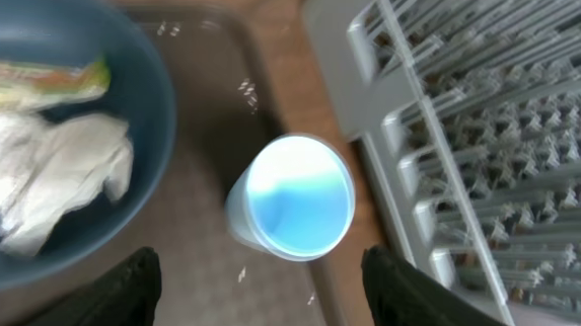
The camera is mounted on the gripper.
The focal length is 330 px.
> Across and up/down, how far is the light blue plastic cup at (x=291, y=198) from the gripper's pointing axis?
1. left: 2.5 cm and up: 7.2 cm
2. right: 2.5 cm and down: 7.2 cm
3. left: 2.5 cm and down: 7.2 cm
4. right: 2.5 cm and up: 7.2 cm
2. right: 2.5 cm and down: 7.2 cm
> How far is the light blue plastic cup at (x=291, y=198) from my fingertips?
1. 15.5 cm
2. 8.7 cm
1. 15.5 cm
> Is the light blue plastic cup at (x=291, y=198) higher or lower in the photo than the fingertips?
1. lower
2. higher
2. higher
